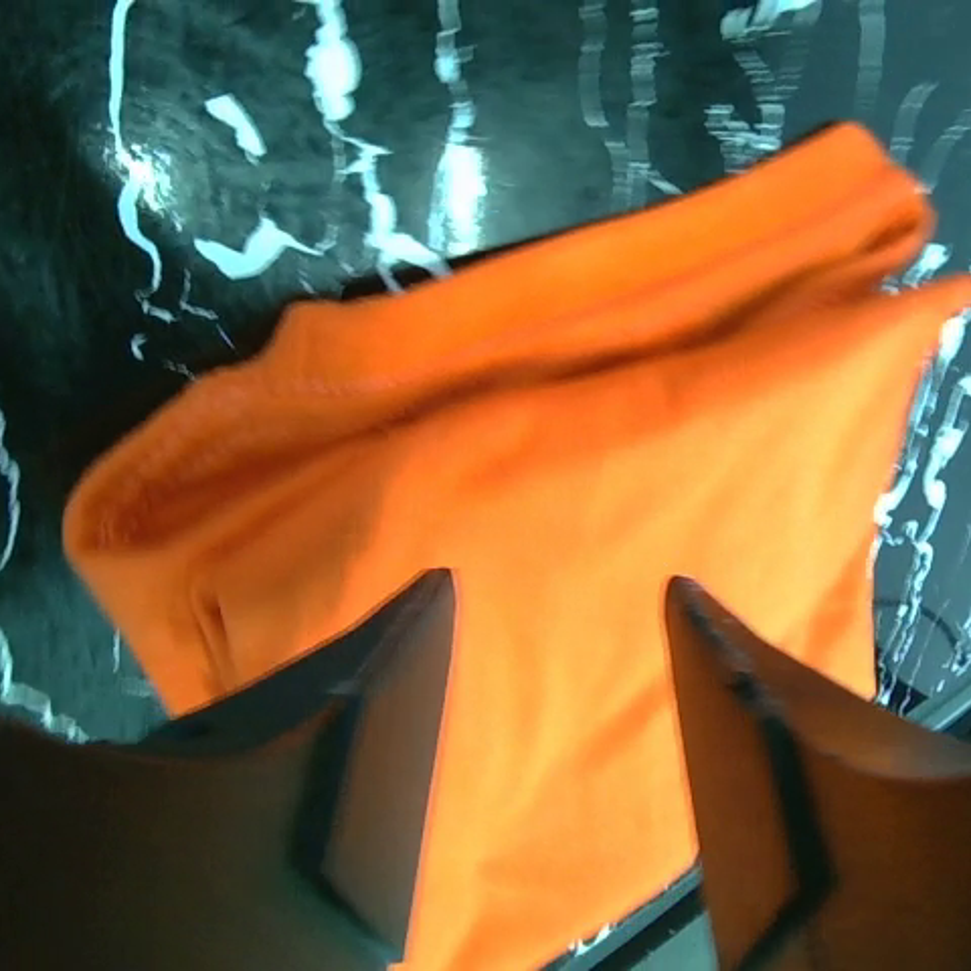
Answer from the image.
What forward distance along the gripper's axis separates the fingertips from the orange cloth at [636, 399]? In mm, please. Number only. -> 57
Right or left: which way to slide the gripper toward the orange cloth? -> right
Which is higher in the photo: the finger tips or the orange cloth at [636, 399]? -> the orange cloth at [636, 399]
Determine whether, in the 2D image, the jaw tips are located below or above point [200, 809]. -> above
